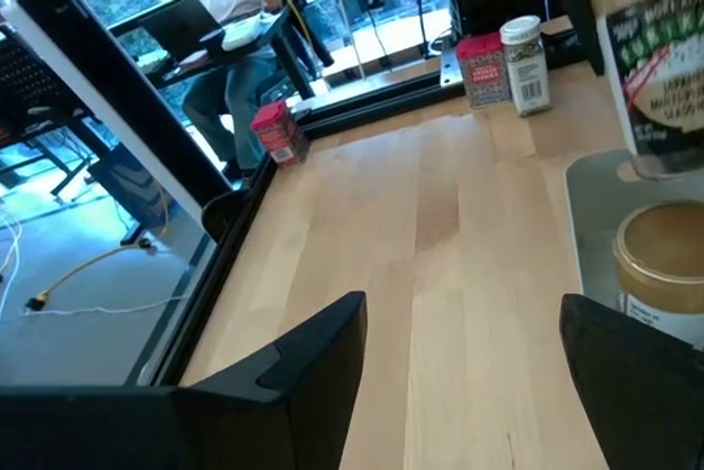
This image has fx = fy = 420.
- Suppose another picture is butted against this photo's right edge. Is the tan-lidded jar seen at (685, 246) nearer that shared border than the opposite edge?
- Yes.
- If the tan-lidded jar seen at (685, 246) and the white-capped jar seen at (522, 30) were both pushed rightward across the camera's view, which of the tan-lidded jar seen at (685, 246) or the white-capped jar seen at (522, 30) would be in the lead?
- The tan-lidded jar.
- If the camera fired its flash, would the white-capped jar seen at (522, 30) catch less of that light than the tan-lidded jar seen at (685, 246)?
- Yes.
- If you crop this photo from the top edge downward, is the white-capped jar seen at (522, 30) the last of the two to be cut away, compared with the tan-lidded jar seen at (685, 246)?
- No.
